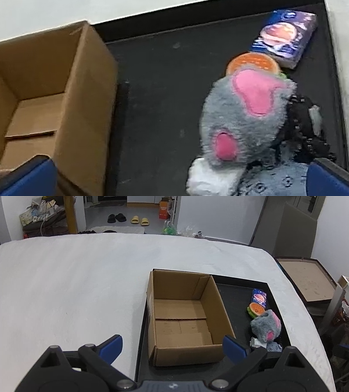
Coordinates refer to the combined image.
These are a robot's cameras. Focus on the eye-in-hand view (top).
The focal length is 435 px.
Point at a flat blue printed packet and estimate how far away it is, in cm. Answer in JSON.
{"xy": [285, 37], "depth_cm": 40.7}
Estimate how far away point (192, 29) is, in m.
0.502
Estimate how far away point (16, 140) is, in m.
0.452
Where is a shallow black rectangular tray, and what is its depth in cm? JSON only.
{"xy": [335, 81], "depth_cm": 36.5}
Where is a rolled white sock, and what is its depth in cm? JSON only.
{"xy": [213, 183], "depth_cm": 31.4}
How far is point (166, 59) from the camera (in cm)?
48.1
